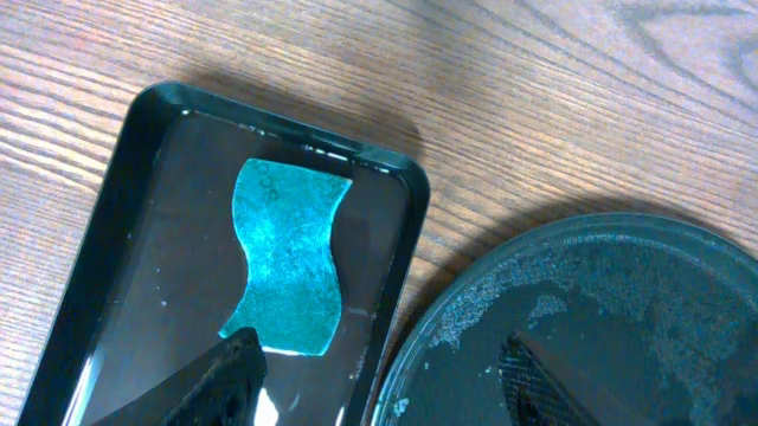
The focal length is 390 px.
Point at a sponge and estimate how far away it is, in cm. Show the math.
Pixel: (288, 197)
Endpoints: (277, 350), (295, 166)
Apparent size = sqrt((295 - 277)^2 + (350 - 166)^2) = 185 px
Real size: about 11.5 cm
Distance from the camera = focal length * real size / apparent size = 390 * 11.5 / 185 = 24.2 cm
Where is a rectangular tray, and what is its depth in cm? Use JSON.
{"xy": [159, 273], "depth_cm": 25.7}
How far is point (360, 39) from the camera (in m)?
0.285
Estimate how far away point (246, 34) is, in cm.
27.8
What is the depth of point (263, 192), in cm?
24.0
